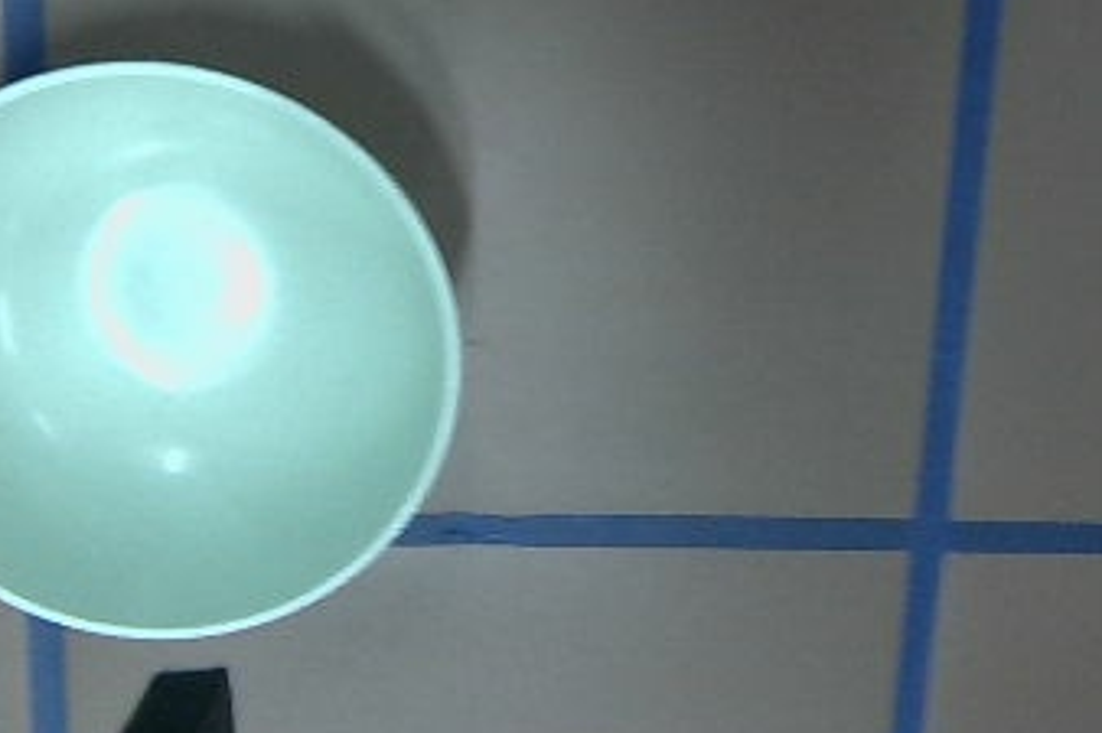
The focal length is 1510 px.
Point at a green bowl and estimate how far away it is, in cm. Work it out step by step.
Pixel: (151, 324)
Opposite edges: (146, 63), (146, 636)
Apparent size = 636 - 63 = 573 px
Physical size: about 13.0 cm
Depth = focal length * physical size / apparent size = 1510 * 13.0 / 573 = 34.3 cm
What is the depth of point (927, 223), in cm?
37.3
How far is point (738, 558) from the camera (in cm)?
38.8
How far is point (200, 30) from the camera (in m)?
0.347
